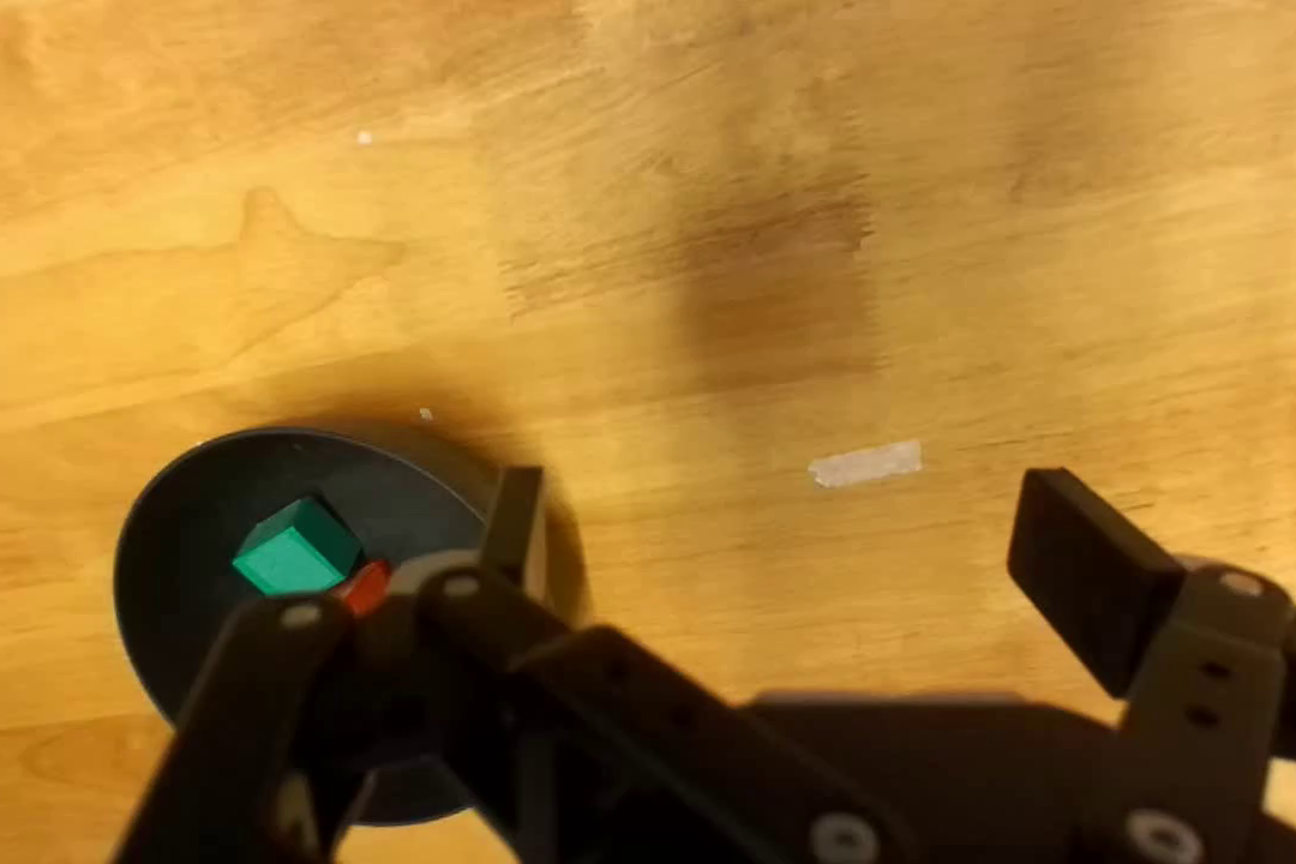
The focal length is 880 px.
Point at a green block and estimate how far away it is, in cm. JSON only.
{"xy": [299, 553], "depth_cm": 34.9}
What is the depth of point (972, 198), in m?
0.30
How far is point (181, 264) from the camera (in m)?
0.35
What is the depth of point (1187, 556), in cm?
32.7
